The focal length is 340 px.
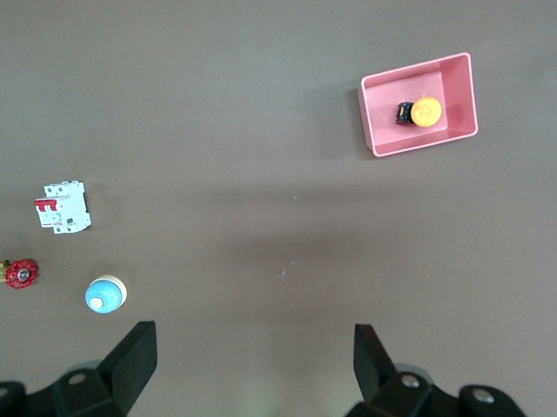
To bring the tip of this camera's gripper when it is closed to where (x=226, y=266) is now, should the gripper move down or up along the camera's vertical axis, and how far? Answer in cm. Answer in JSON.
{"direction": "down", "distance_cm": 3.8}

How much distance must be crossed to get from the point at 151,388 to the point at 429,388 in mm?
687

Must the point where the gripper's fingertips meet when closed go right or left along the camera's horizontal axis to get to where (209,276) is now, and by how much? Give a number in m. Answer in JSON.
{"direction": "left", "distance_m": 0.114}

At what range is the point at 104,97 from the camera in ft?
1.723

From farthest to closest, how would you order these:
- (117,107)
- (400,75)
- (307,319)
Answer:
(307,319) → (117,107) → (400,75)

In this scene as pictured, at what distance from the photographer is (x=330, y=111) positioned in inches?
20.48

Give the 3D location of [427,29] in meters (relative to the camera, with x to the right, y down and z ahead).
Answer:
(0.216, -0.266, 0.489)

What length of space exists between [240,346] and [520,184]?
0.552m

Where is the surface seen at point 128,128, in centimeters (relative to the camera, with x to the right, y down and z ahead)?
(-24.3, -13.1, 53.5)

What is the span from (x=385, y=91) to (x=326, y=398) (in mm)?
561

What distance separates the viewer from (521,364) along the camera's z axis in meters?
0.610

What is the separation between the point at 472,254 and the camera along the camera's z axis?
22.28 inches

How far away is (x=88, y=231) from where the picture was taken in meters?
0.578

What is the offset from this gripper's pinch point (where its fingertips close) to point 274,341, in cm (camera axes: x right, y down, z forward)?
(0.0, 18.3, 45.2)

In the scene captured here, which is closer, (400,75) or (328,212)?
(400,75)

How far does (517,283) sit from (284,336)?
41.7 centimetres

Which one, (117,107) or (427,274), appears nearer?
(117,107)

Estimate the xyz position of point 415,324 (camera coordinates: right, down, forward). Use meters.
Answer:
(0.241, 0.205, 0.599)

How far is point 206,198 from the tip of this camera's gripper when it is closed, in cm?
41.7

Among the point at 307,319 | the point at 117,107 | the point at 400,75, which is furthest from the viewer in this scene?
the point at 307,319

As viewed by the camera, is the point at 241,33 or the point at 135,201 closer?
the point at 241,33

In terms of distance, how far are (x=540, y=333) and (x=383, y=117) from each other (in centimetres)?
48.1

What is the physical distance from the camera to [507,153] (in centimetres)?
52.6

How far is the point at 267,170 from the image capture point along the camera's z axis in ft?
1.786

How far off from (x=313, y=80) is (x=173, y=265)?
1.266ft

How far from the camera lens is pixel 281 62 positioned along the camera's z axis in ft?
1.659

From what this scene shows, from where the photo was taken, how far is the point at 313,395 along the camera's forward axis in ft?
2.097
